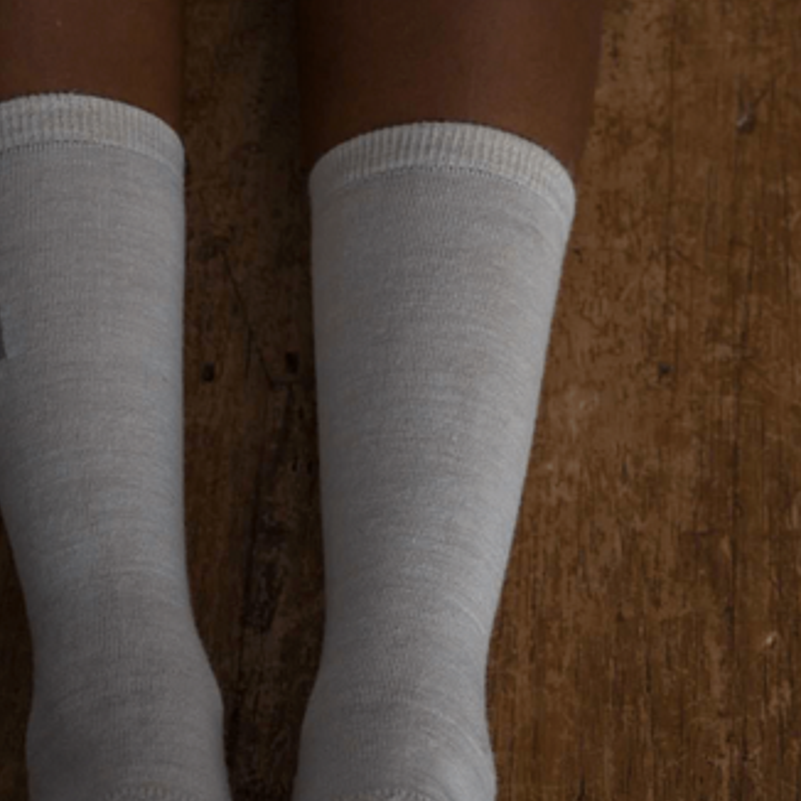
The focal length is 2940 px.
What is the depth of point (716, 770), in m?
1.182
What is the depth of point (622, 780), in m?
1.182
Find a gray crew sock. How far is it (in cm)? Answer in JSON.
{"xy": [99, 654], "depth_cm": 108.1}
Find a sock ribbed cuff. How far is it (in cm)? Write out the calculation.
Location: (445, 153)
Edge pixels: (323, 153), (568, 170)
Span in pixels = √((568 - 323)² + (170 - 153)²) = 246 px
Physical span ≈ 9.5 cm
Distance from the camera = focal length × physical span / span in pixels = 2940 × 9.5 / 246 = 113.5 cm
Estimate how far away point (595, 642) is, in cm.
120.5
